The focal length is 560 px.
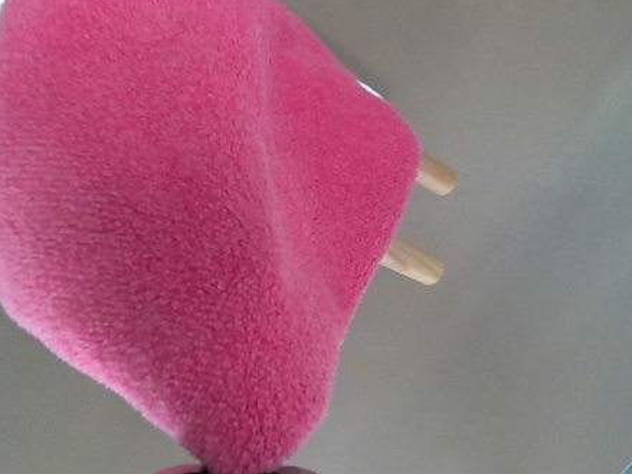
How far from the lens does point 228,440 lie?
115mm

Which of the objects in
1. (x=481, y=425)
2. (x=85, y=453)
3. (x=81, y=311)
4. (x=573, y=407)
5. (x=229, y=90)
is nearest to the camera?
(x=81, y=311)

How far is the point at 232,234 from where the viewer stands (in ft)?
0.442

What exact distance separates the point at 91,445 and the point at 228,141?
1.085 feet

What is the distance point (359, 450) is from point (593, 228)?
0.282 metres

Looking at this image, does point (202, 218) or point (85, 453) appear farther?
point (85, 453)

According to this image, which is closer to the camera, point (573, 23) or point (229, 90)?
point (229, 90)

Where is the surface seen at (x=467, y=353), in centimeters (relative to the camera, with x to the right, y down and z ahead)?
(13.2, 10.3, 50.2)

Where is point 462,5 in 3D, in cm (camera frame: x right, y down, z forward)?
(9.2, -14.7, 35.6)

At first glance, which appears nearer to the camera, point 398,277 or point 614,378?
point 398,277

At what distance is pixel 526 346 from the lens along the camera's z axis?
0.529 m

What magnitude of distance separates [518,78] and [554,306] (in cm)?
22.5

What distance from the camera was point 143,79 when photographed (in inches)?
5.69

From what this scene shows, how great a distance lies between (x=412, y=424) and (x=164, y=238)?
0.441 metres

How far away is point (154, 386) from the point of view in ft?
0.372

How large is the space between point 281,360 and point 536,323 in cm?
44.9

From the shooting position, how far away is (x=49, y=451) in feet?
1.242

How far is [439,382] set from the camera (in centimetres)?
50.5

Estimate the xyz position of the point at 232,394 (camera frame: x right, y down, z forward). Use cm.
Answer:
(-1.8, 3.3, 11.7)

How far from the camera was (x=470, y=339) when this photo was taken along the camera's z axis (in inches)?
19.49

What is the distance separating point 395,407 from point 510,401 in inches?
5.30

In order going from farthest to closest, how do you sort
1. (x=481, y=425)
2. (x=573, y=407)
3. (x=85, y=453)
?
1. (x=573, y=407)
2. (x=481, y=425)
3. (x=85, y=453)

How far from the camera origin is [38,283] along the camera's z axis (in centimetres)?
11.4
